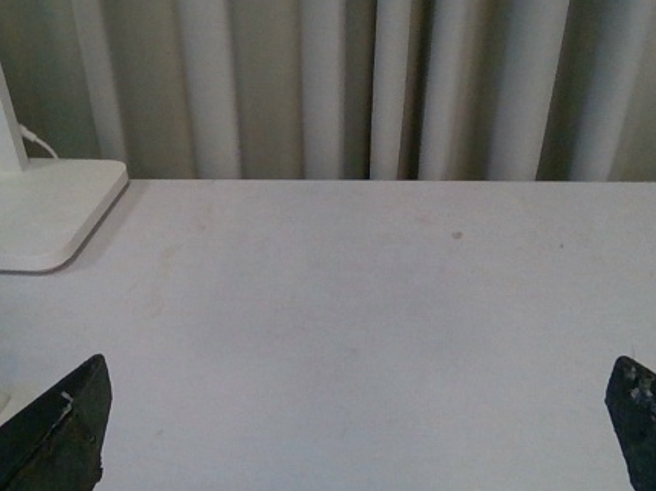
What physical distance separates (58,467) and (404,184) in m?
0.494

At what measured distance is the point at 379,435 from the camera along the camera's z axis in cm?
31.0

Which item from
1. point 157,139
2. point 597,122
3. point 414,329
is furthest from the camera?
point 157,139

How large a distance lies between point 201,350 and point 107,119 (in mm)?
297

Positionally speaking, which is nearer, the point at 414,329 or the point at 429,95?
the point at 414,329

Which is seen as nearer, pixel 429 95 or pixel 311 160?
pixel 429 95

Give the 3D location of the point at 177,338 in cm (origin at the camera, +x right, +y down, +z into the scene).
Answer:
(-9.3, 5.7, 37.1)

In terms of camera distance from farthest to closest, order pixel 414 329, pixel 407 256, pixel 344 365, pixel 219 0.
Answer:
pixel 219 0 > pixel 407 256 > pixel 414 329 > pixel 344 365

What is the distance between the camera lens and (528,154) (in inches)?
21.79

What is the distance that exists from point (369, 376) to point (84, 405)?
0.888 feet

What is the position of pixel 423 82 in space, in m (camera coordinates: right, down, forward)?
(0.084, -0.144, 0.539)

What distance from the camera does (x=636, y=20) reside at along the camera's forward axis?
486mm

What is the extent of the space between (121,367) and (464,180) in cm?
37.3

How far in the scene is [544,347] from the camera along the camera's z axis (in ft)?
1.207

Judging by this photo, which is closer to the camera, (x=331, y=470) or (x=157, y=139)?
(x=331, y=470)

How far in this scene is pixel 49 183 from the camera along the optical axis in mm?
515

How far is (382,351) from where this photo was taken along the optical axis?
36.3 cm

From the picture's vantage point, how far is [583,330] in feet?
1.254

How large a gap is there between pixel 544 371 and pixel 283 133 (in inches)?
13.52

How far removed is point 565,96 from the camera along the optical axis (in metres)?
0.555

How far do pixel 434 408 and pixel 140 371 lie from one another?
0.167m

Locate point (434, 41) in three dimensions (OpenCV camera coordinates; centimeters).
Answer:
(8.8, -17.0, 50.7)

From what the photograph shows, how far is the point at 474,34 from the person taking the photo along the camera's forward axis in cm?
51.3
